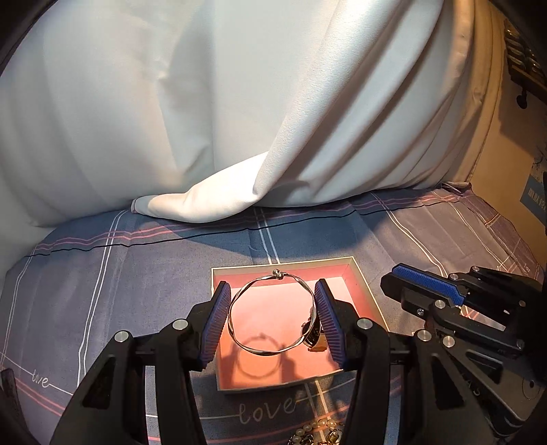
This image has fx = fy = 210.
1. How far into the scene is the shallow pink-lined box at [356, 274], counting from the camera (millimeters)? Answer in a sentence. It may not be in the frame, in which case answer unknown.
The camera is separated from the shallow pink-lined box at [356, 274] by 279 mm.
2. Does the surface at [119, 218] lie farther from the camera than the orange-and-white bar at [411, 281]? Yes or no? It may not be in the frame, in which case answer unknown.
unknown
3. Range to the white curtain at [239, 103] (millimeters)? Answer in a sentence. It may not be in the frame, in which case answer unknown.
By my estimate, the white curtain at [239, 103] is 233 mm from the camera.
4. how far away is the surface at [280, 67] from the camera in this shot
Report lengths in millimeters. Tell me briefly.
The scene depth at the surface at [280, 67] is 192 mm.
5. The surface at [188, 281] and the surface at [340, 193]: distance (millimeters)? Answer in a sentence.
The real-world distance between the surface at [188, 281] and the surface at [340, 193] is approximately 281 mm.
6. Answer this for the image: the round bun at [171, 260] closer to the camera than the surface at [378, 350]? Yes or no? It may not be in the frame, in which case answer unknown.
unknown
